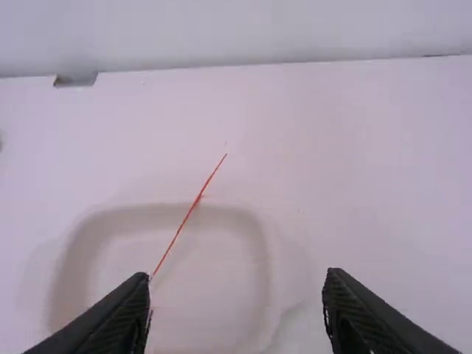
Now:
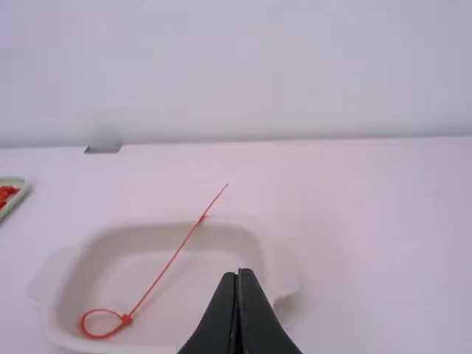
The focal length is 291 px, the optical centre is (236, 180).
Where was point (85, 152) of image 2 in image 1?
[54, 84]
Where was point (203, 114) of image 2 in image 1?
[194, 33]
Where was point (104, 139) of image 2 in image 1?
[75, 67]
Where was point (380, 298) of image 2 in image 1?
[390, 286]
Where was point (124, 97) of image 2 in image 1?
[88, 13]
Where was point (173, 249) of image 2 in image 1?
[172, 230]
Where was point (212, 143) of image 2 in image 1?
[207, 71]
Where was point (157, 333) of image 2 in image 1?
[161, 330]
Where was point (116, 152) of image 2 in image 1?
[92, 84]
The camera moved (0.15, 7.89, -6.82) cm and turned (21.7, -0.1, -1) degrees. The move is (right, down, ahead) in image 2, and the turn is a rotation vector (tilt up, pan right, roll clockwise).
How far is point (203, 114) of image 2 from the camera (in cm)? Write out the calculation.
Same point in image 1: (194, 33)
Lens distortion: small
With the camera's turn undone = (194, 33) rotated by (-21.7, 0.1, 1) degrees = (200, 153)
Shift in y = 153 - 114 = 39 px
Pixels from centre = 153 - 180 = -27 px
Depth = (focal length * move down - pixels from centre * move ahead) / shift = (291 * 7.89 - (-27) * (-6.82)) / 39 = (2295.99 - 184.14) / 39 = 2111.85 / 39 = 54.1 cm
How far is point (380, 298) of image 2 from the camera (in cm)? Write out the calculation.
Same point in image 1: (390, 286)
Lens distortion: small
With the camera's turn undone = (390, 286) rotated by (-21.7, 0.1, 1) degrees = (428, 443)
Shift in y = 443 - 298 = 145 px
Pixels from centre = 443 - 180 = 263 px
Depth = (focal length * move down - pixels from centre * move ahead) / shift = (291 * 7.89 - 263 * (-6.82)) / 145 = (2295.99 - (-1793.66)) / 145 = 4089.65 / 145 = 28.2 cm
